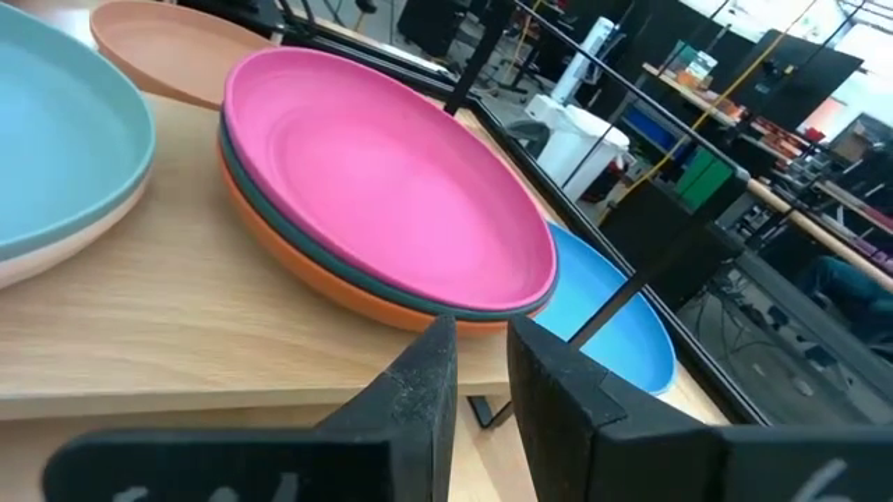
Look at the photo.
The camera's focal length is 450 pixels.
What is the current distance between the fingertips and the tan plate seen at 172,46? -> 17.2 inches
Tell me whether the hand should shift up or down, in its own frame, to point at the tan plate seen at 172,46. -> up
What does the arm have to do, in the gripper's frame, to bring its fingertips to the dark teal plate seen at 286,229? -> left by 2.8 inches / up by 0.1 inches / forward by 2.8 inches
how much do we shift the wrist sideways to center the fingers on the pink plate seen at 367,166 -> left by 2.4 inches
